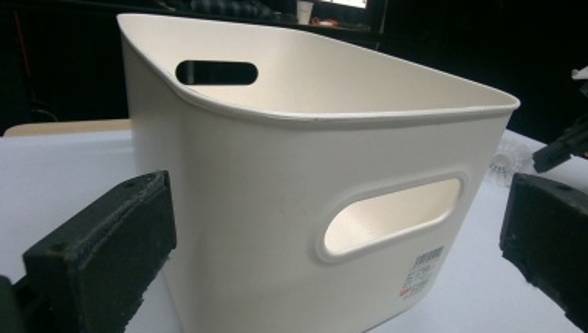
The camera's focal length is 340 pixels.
The distance between the lens and the spot at [90, 301] is 2.4 inches.
Measured point to point, the small printed sticker at [423, 271] and the spot at [203, 287] are 5.5 inches apart.
The small printed sticker at [423, 271] appears at a camera distance of 8.4 inches.
The depth of the spot at [135, 329] minus the depth of the spot at [107, 284] comes out to 5.9 inches.
The spot at [316, 147] sits 4.5 inches from the camera.
distance from the spot at [90, 301] to the spot at [107, 284] is roughly 0.2 inches
The spot at [367, 332] appears at a camera distance of 8.5 inches.
